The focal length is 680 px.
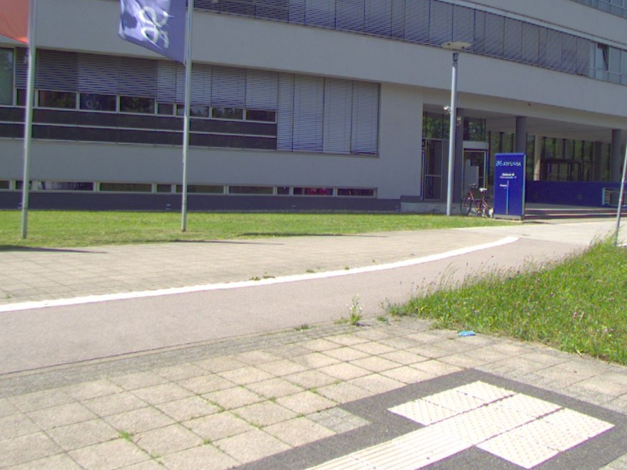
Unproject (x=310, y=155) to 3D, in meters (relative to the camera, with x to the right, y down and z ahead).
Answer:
(-0.13, -2.73, 23.87)

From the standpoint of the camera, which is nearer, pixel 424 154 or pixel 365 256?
pixel 365 256

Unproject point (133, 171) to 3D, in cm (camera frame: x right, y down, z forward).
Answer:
(-571, -196, 2130)

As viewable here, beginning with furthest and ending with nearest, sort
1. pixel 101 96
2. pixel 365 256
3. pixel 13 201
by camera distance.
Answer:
pixel 101 96, pixel 13 201, pixel 365 256

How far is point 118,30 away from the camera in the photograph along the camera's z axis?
12145 millimetres

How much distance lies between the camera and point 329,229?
47.8ft

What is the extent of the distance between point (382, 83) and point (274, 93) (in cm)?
451

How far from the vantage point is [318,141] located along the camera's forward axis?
24.0 meters

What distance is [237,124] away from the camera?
22770 mm

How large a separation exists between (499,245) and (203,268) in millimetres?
6566

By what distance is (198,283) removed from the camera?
24.4 feet

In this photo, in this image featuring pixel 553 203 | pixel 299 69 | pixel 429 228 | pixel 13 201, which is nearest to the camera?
pixel 429 228

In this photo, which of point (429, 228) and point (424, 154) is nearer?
point (429, 228)

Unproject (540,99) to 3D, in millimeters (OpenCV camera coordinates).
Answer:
(9981, -5741, 29418)

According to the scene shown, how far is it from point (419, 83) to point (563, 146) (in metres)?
47.6

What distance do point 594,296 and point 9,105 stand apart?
58.9ft

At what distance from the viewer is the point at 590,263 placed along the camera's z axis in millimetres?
9161

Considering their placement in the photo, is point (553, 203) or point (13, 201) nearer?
point (13, 201)

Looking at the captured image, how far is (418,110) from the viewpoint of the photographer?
26.1 metres

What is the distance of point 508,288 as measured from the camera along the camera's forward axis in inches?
287

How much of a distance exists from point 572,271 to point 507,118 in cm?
2570

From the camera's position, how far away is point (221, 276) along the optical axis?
311 inches

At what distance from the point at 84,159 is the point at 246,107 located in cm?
557
